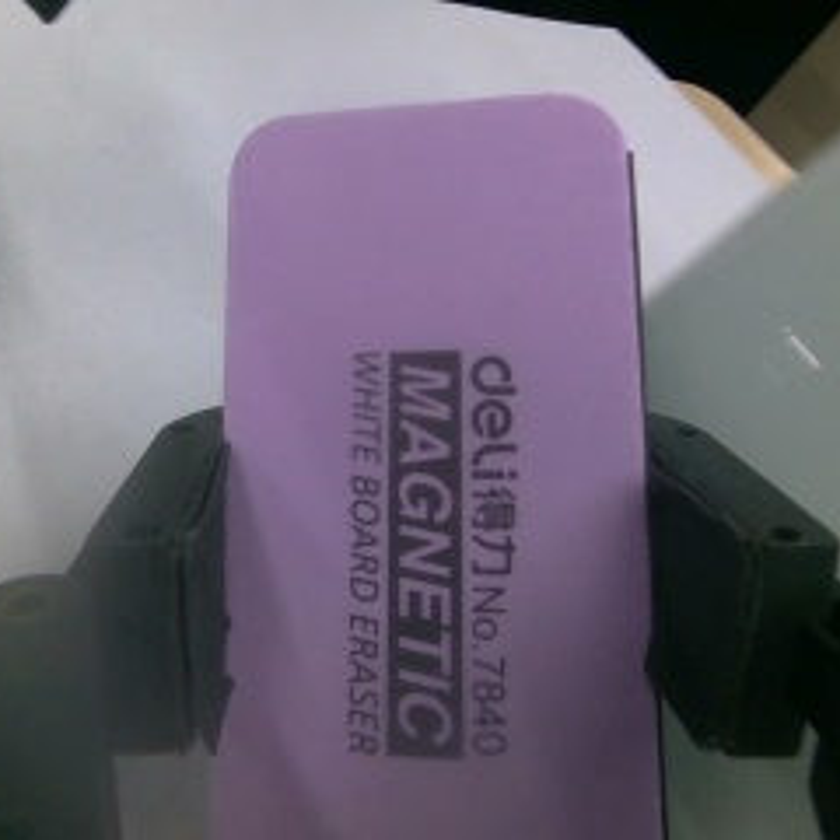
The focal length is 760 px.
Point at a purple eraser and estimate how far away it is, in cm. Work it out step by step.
Position in the image: (442, 708)
Endpoints: (232, 468), (642, 468)
Span in the image = 642 - 232 = 410 px
Physical span: about 4.1 cm
Depth = focal length * physical span / span in the image = 760 * 4.1 / 410 = 7.6 cm
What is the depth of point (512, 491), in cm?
7.5
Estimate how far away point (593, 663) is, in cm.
7.2
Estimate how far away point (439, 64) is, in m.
0.335
